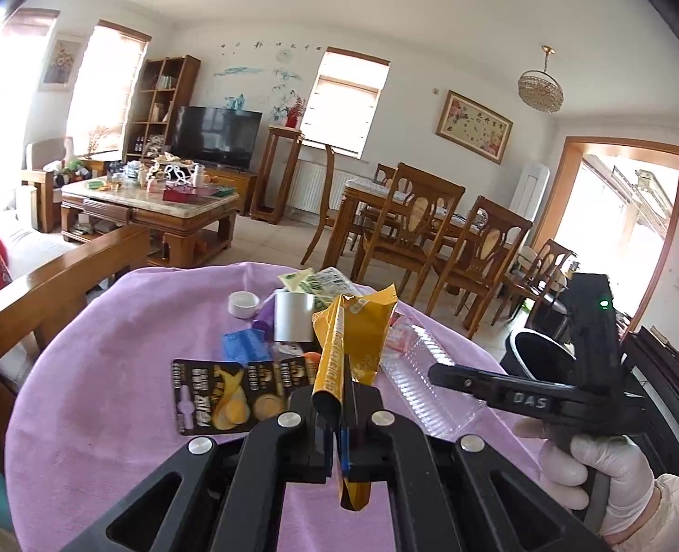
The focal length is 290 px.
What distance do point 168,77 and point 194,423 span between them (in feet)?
14.392

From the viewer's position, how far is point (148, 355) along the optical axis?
22.4 cm

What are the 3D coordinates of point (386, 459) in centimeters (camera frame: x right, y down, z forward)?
(1.3, 5.0, 6.6)

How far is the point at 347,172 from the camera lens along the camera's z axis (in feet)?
11.270

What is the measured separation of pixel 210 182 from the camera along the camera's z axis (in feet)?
6.303

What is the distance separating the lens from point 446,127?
309.9cm

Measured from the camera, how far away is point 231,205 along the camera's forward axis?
6.632 feet

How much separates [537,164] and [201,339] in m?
3.926

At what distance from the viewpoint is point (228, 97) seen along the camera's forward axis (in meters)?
3.079

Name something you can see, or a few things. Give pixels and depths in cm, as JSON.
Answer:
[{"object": "black round bin", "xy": [539, 360], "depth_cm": 52.0}, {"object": "white round lid", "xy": [243, 304], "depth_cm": 33.1}, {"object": "blue wrapper", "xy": [245, 346], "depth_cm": 24.9}, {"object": "crumpled yellow foil wrapper", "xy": [356, 337], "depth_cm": 14.2}, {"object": "grey cylindrical cup", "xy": [294, 316], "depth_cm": 27.9}]

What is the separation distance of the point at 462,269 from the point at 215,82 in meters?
3.816

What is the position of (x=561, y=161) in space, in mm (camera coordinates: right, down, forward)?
(3005, -1621, 2775)

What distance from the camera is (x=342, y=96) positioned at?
3.112 m

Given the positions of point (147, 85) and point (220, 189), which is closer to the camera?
point (220, 189)

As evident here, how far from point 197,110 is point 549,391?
159.60 inches

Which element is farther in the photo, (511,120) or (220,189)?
(511,120)

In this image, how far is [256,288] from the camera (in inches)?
15.45

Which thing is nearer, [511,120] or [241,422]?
[241,422]
